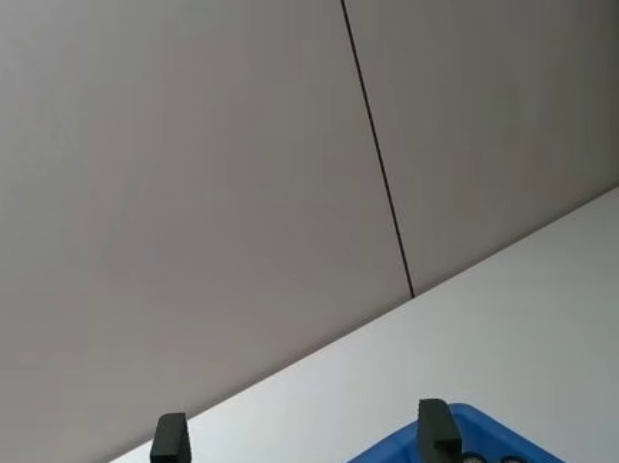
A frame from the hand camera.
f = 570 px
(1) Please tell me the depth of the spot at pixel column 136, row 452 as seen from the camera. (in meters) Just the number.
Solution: 0.492
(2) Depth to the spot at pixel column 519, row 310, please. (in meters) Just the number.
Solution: 0.572
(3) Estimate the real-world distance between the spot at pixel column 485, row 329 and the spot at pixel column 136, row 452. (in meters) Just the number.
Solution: 0.346
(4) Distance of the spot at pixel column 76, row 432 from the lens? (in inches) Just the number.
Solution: 18.7
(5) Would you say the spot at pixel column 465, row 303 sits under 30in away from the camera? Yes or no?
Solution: yes
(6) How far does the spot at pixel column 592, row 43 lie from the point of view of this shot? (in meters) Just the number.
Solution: 0.733
